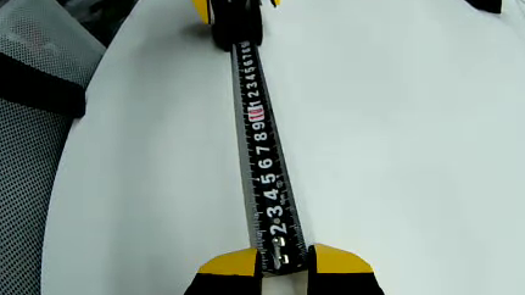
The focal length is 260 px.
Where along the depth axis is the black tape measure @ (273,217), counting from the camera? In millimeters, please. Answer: Approx. 127mm
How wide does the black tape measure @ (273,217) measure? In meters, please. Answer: Approx. 0.027m
